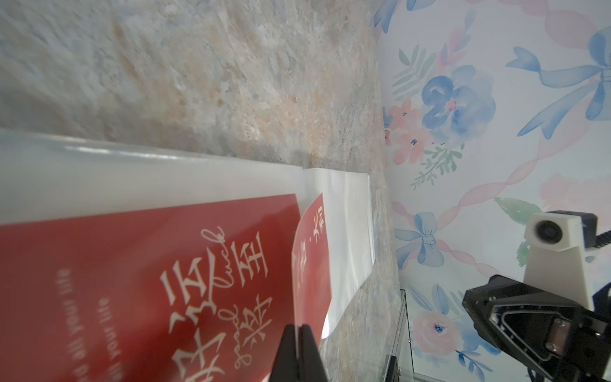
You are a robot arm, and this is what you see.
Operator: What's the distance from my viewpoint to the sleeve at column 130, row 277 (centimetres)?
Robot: 7.4
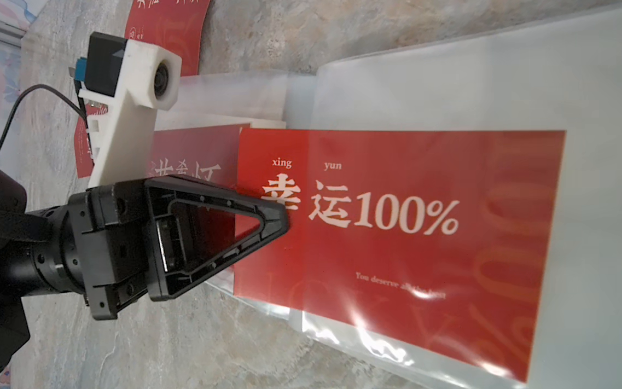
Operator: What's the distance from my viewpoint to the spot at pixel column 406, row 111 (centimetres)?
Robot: 19.8
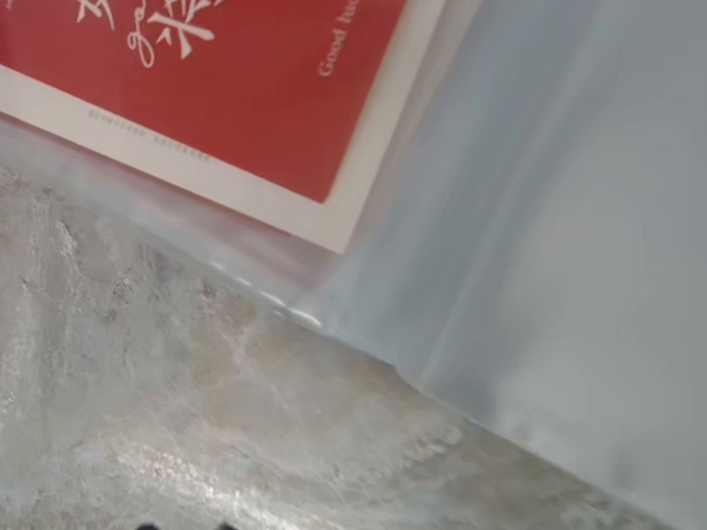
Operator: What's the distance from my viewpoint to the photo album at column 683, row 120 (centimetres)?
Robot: 13.9
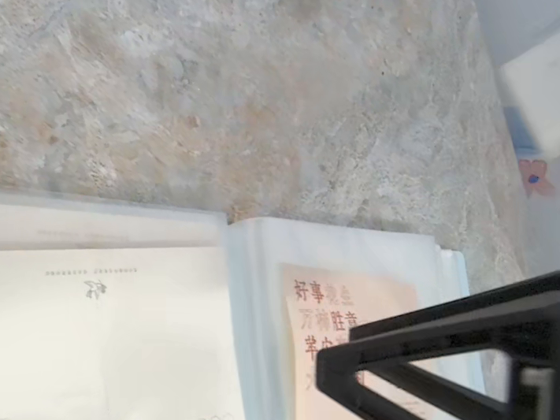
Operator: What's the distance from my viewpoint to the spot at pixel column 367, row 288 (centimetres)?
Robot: 36.4
